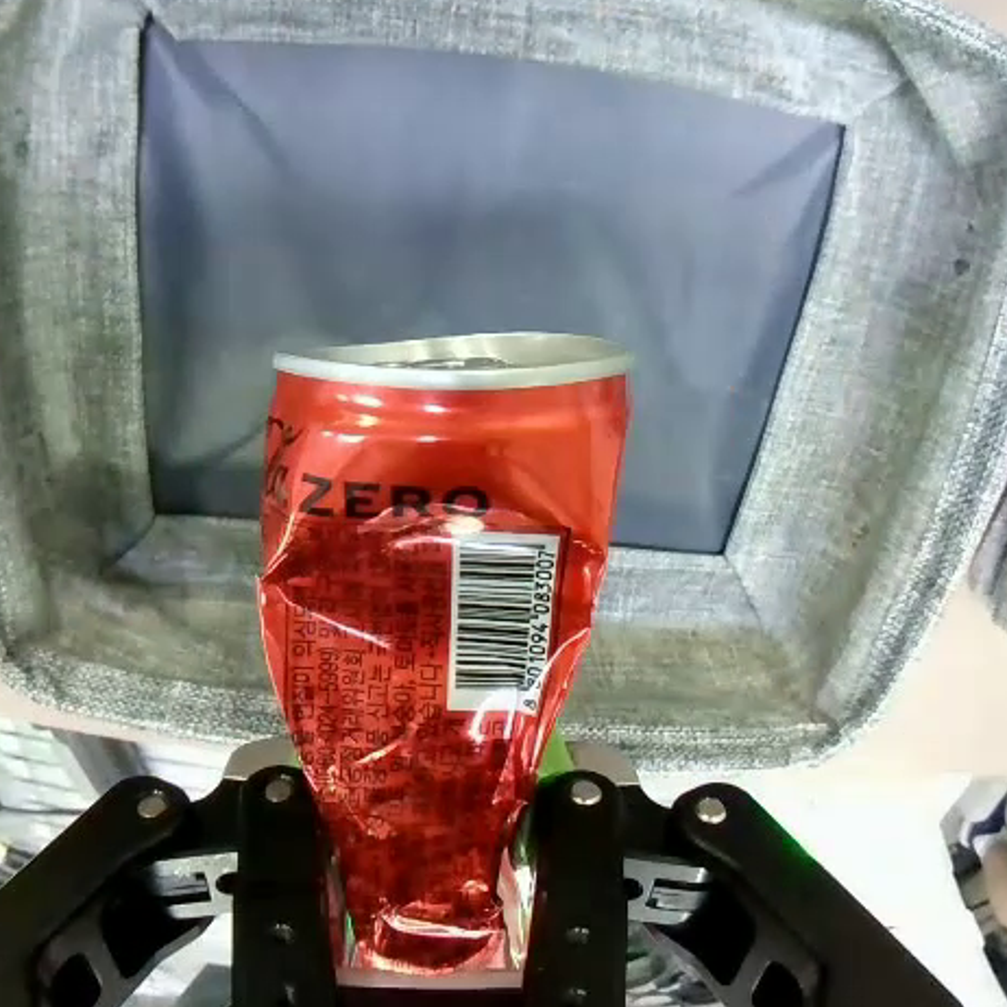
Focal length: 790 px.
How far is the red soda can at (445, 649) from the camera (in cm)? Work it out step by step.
Real size ≈ 4.2 cm
Opposite edges: (262, 629), (578, 664)
Apparent size = √((578 − 262)² + (664 − 629)²) = 318 px
Depth = focal length × real size / apparent size = 790 × 4.2 / 318 = 10.4 cm
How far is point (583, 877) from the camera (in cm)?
8.9
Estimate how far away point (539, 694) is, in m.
0.10
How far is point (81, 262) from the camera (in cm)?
21.8
